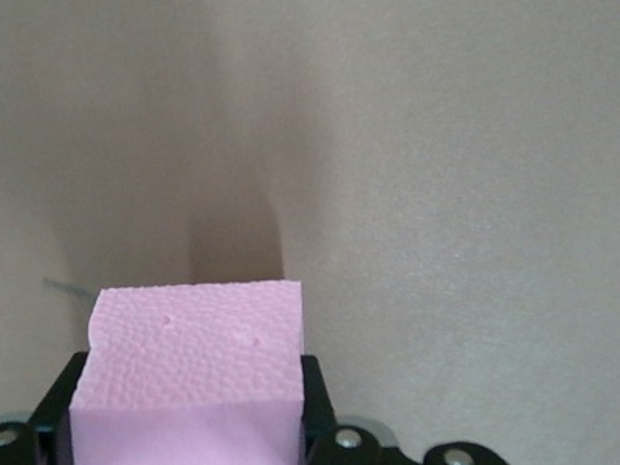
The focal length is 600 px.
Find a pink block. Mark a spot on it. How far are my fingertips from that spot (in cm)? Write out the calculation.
Where the fingertips would meet: pixel (193, 407), depth ≈ 16.4 cm
Pink block: pixel (186, 405), depth ≈ 12.6 cm
Forward = object depth - fingertip depth = 12.6 - 16.4 = -3.8 cm
Right of the fingertips ≈ 0.1 cm
Down from the fingertips ≈ -1.5 cm
Total distance = sqrt(forward^2 + right^2 + down^2) = sqrt((-3.8)^2 + 0.1^2 + (-1.5)^2) = 4.1 cm
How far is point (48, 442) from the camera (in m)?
0.12
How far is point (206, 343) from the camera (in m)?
0.14
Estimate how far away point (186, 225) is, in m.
0.20
